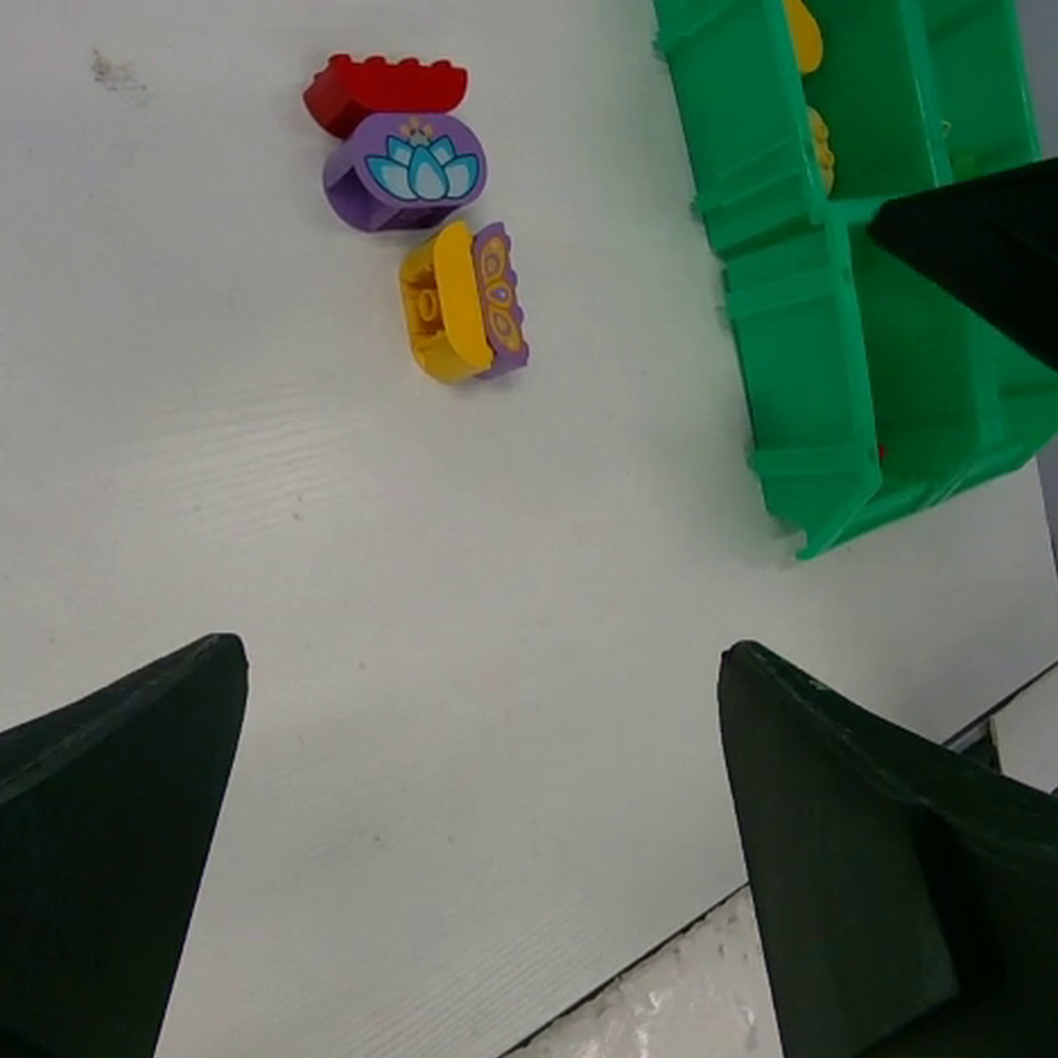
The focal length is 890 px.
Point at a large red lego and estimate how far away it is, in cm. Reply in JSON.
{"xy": [349, 89], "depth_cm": 34.1}
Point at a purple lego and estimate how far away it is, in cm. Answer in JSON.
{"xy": [405, 170], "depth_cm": 35.3}
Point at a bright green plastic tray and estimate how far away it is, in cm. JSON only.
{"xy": [891, 401], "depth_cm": 53.5}
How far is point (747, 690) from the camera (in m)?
0.132
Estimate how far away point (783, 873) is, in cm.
11.3
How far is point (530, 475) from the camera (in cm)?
41.9
